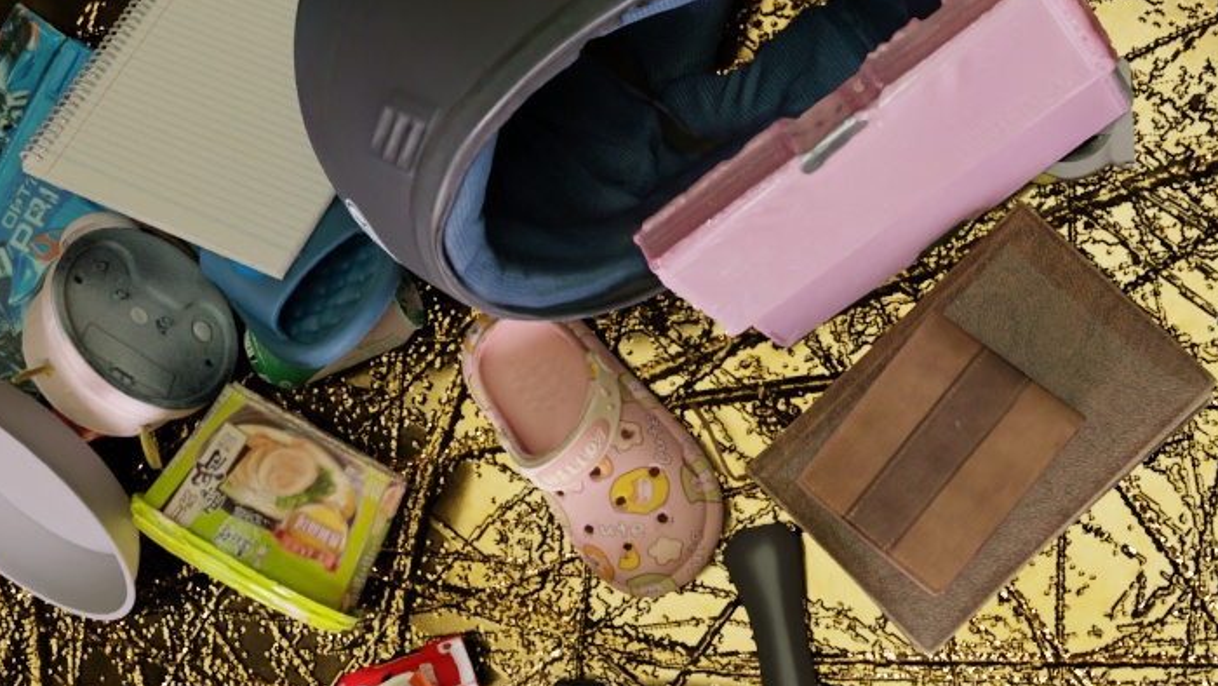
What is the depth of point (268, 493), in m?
0.865
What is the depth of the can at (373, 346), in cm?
94.8
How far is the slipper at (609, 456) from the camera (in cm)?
89.6
